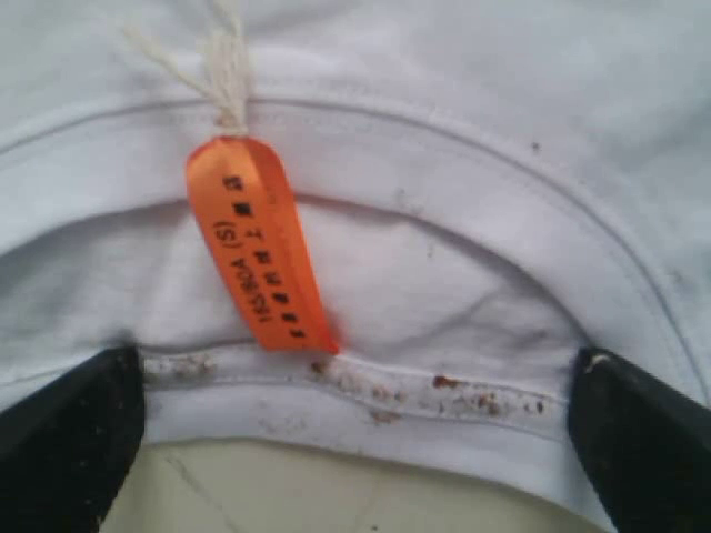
Do you have the stained ribbed collar in sight? Yes.
What's the depth to the spot at (177, 33) in cm? 10.1
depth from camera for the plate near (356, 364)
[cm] Plate not found.
Guess how far the spot at (120, 475) is from the lens. [cm] 11.0
